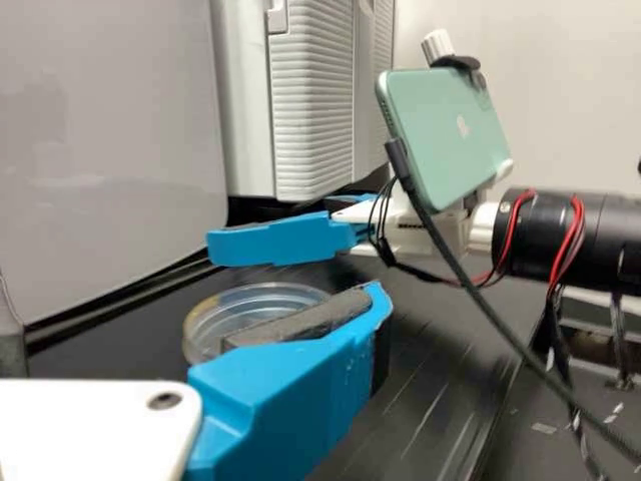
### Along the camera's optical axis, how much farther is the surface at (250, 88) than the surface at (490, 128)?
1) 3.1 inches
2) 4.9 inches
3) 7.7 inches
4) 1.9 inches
3

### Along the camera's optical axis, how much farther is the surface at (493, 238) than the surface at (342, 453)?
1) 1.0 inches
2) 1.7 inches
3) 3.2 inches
3

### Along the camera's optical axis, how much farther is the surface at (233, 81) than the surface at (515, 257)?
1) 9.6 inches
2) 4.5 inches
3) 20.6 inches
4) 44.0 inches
1

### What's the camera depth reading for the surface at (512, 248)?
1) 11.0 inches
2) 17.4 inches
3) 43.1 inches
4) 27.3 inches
1

